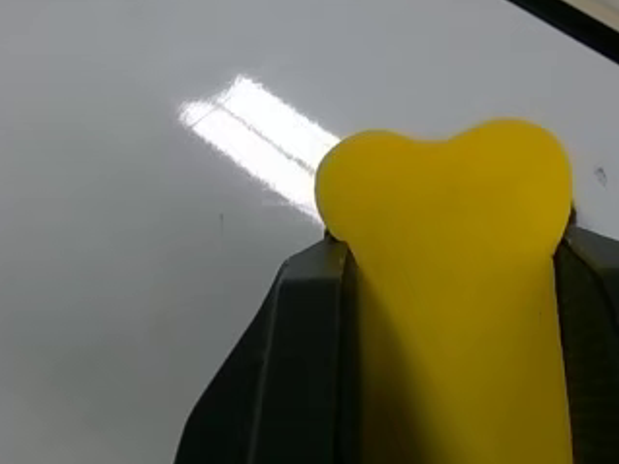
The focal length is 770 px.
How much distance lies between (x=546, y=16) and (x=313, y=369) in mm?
85

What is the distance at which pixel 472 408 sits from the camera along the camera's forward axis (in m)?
0.089

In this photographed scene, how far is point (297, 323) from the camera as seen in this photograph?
0.076 m

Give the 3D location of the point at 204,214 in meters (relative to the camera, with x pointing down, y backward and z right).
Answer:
(-0.003, -0.130, -0.017)

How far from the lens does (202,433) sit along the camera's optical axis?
0.224 feet

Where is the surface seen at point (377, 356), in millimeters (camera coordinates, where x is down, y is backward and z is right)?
(15, -92, 8)

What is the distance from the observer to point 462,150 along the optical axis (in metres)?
0.096

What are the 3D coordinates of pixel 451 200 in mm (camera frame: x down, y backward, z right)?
(-4, -95, 18)

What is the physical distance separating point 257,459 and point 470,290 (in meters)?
0.038

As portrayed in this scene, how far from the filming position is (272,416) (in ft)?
0.218

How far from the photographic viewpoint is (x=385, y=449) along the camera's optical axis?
0.091 meters

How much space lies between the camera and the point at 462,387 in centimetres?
9.0

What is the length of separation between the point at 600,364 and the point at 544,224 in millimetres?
23

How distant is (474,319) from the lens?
9.1 centimetres

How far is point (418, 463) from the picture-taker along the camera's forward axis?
8.9cm
